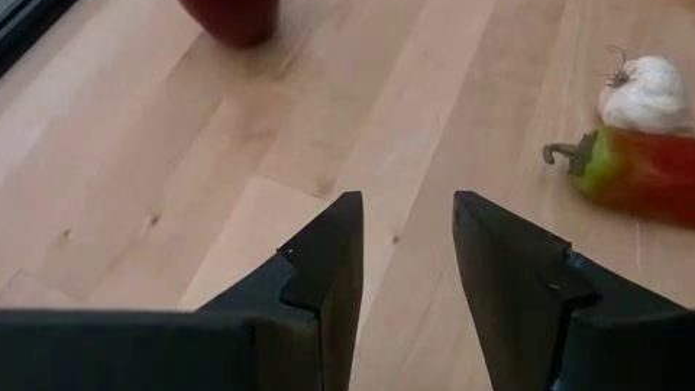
Question: To blur out the red chili at 665,177 for privacy, which half of the image can stay sharp, right or left?
(A) right
(B) left
Answer: B

Question: To group a napkin with the red chili at 665,177, which side of the photo, right or left, should it be placed on?
(A) left
(B) right
Answer: B

Question: Reading the photo right to left like a line of Arabic text, do you come to the garlic before or after the photo's centre?
(A) before
(B) after
Answer: A

